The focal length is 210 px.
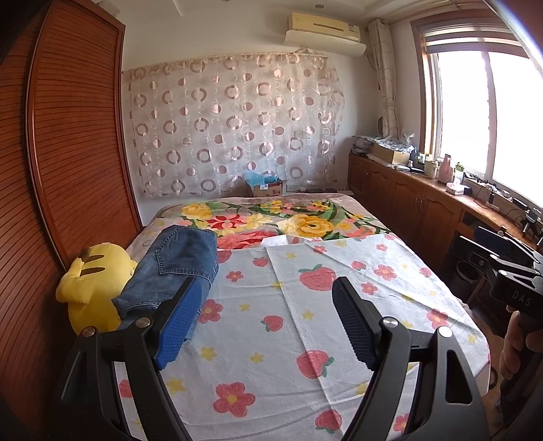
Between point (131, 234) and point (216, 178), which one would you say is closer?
point (131, 234)

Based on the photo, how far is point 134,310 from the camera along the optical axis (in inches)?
9.92

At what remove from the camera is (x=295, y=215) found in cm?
122.3

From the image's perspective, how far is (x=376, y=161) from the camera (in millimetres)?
1622

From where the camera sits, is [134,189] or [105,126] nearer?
[105,126]

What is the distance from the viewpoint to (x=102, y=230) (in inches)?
29.12

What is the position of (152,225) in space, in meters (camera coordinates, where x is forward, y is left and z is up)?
(1.094, 0.657, 0.021)

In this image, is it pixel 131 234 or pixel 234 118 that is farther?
pixel 234 118

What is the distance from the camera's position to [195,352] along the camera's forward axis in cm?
25.1

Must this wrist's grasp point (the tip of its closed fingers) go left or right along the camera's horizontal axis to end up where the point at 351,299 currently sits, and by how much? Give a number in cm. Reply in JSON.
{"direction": "right", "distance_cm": 4.0}

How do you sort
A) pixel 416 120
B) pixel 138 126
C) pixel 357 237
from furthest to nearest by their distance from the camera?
1. pixel 138 126
2. pixel 416 120
3. pixel 357 237

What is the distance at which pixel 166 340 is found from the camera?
6.8 cm

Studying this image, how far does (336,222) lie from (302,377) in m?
1.009

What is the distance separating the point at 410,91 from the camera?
128.6 cm

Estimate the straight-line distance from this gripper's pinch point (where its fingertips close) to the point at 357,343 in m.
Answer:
0.070

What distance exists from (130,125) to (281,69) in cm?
153.3

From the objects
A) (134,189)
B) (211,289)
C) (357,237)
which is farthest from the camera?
(134,189)

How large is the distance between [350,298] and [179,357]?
10.52 inches

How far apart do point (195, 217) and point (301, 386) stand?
43.94 inches

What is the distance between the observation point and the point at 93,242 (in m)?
0.665

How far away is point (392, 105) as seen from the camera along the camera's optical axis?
1494mm

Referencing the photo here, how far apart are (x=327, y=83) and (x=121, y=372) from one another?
7.632 feet

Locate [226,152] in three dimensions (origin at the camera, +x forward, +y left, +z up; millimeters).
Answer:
(1859, 364, 717)

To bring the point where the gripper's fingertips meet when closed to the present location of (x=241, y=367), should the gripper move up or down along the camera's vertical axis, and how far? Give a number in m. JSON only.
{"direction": "down", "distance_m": 0.149}

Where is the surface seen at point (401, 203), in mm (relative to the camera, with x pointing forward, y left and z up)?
(1399, -1063, 202)

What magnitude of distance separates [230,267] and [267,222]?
73.9 cm

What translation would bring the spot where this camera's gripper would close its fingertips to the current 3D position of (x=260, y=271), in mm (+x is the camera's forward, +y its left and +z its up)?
(284, 10, -50)
